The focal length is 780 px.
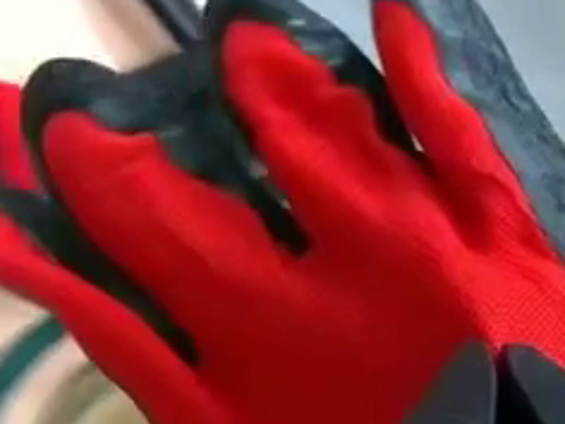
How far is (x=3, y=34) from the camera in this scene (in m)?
0.465

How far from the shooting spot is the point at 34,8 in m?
0.480

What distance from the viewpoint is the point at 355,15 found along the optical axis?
1965 millimetres

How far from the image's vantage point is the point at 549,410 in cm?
7.8

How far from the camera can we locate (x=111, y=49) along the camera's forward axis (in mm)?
485
